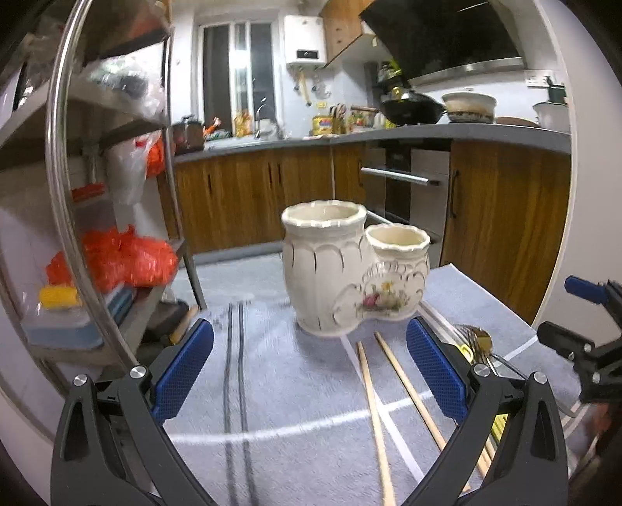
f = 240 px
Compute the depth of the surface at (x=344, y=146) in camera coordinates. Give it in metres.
1.334m
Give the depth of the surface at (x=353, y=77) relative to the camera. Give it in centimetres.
160.3cm
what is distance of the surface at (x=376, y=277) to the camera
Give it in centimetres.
23.6cm
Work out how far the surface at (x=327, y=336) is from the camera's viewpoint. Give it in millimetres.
255mm
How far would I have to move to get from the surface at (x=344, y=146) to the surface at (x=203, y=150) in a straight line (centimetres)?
96.6cm
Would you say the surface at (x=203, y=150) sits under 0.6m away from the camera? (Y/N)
N
